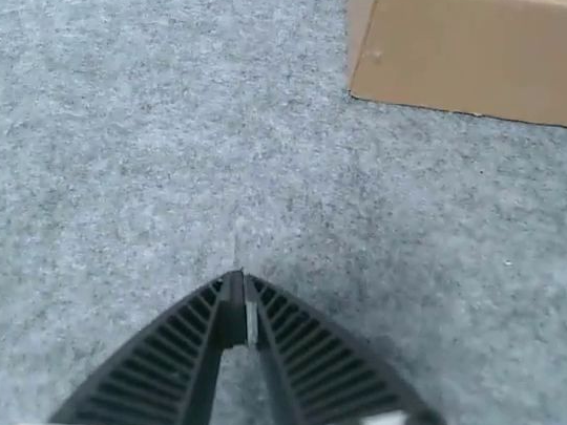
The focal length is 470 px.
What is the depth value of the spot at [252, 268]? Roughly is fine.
approx. 19 cm

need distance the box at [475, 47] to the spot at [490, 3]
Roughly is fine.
approx. 2 cm

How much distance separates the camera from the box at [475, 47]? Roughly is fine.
approx. 21 cm

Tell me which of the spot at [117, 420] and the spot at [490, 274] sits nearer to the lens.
the spot at [117, 420]

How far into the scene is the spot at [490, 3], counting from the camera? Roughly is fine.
approx. 19 cm

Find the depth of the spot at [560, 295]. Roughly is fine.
approx. 20 cm

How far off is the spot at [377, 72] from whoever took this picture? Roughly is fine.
approx. 23 cm

